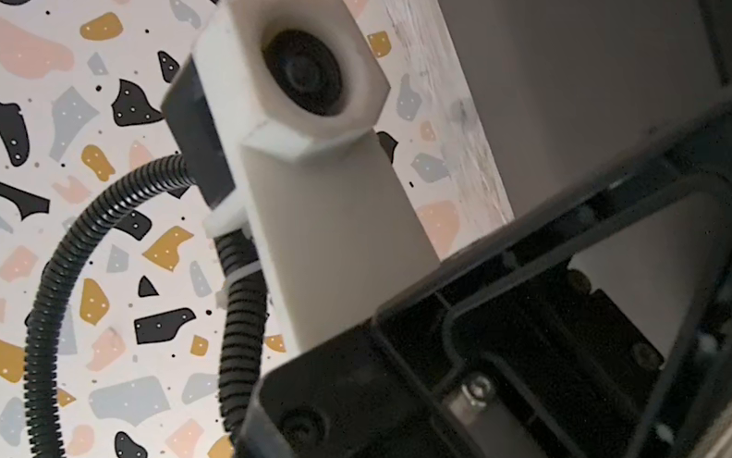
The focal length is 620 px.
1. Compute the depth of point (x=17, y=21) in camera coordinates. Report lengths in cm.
Around 64 cm.
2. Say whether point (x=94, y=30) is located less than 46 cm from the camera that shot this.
Nope.
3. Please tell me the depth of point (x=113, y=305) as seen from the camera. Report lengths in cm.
Around 67 cm.
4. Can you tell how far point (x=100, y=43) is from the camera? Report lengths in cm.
Around 64 cm.
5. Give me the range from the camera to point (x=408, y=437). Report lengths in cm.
Around 11 cm.
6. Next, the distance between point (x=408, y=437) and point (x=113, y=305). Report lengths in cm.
Around 60 cm.
